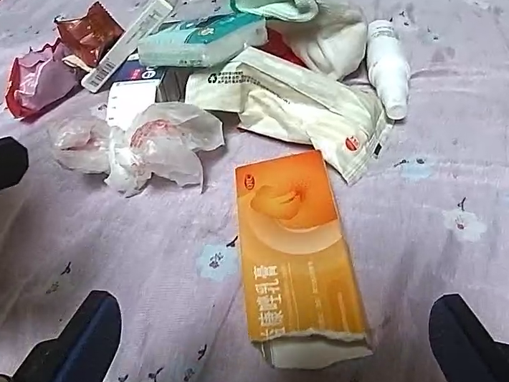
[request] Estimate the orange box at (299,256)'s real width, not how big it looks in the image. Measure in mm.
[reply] 48
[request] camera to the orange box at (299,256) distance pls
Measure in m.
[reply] 0.186
